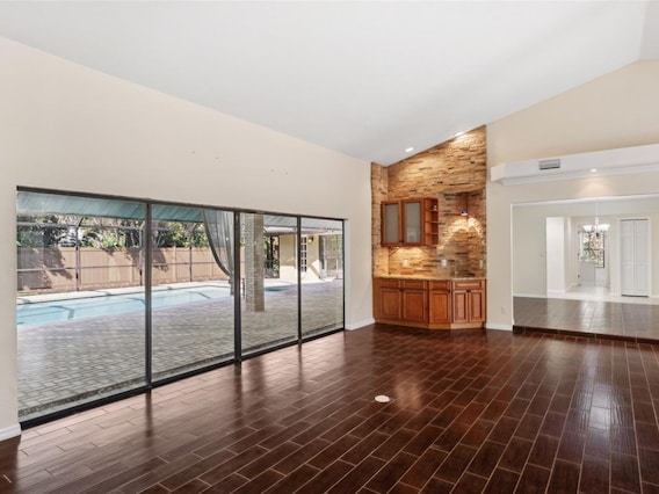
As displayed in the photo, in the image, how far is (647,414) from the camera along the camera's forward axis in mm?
3468

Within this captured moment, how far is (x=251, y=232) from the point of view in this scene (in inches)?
243

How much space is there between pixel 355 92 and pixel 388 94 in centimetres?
51

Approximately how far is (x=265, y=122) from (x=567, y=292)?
10468 millimetres

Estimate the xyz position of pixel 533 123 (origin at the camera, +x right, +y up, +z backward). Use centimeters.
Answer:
(361, 219, -684)

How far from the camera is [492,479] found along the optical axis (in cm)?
256

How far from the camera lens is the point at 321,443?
10.2 feet

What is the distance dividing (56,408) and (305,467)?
2.60 meters

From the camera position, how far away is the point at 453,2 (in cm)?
376

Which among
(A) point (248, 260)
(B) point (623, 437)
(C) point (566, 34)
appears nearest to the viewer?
(B) point (623, 437)

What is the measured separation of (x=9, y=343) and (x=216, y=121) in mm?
3084

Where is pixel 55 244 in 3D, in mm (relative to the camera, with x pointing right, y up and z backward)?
(-2830, 30, -4175)

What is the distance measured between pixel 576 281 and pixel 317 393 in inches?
474

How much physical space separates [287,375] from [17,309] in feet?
8.95

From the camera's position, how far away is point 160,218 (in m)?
4.72

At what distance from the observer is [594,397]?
3901 mm

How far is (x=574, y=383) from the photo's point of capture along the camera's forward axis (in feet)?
14.2

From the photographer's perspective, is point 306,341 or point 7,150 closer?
point 7,150

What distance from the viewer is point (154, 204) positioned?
4460mm

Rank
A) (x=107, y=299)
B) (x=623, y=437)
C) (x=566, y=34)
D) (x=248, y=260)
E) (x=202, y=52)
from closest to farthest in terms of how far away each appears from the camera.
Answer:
(x=623, y=437), (x=202, y=52), (x=566, y=34), (x=248, y=260), (x=107, y=299)

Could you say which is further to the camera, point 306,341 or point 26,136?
point 306,341

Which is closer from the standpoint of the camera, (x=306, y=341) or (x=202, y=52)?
(x=202, y=52)

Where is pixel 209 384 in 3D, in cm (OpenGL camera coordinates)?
(-136, -156, -452)
